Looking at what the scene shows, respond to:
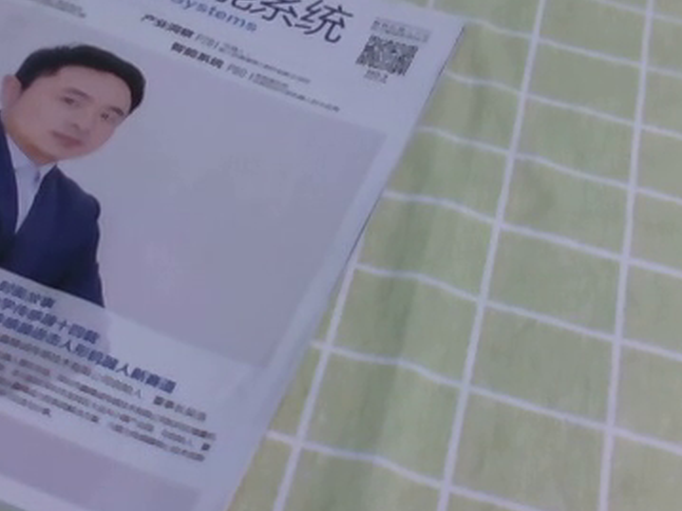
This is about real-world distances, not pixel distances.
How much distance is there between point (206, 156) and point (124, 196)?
39 millimetres

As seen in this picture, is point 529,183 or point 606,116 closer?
point 529,183

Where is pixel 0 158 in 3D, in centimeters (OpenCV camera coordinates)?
(-12.5, -3.6, 41.6)

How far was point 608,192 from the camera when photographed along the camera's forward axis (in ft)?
1.529

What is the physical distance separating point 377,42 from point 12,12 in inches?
6.09

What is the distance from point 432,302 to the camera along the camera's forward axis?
1.343 ft

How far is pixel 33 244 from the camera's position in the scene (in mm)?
392

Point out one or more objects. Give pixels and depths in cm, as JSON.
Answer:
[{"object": "book", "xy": [40, 209], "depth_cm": 40.3}]

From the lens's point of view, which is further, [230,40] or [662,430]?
[230,40]

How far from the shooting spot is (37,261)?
387 millimetres

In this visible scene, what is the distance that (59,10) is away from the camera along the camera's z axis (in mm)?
481

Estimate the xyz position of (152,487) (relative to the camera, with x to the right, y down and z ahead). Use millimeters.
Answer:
(-56, 69, 335)

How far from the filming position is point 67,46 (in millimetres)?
465

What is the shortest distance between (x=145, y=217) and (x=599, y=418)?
17.3 centimetres

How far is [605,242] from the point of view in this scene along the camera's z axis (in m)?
0.447

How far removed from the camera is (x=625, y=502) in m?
0.367

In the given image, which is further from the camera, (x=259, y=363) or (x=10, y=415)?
(x=259, y=363)

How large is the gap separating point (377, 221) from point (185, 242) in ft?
0.244
